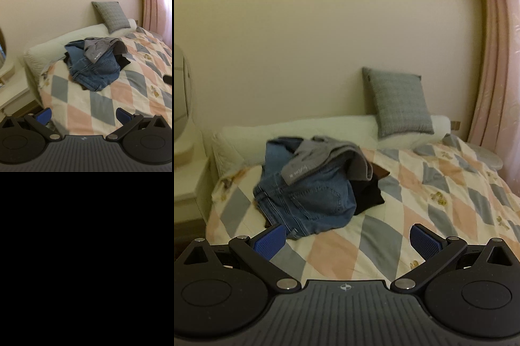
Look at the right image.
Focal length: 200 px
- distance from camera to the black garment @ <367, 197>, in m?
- 0.643m
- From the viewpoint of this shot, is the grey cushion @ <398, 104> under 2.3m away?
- Yes
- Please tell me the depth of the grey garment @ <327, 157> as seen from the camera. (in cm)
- 51.8cm
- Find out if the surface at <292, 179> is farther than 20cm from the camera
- Yes
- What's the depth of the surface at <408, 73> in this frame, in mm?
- 1192mm
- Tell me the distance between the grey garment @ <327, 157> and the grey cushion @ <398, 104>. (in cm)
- 72.4cm
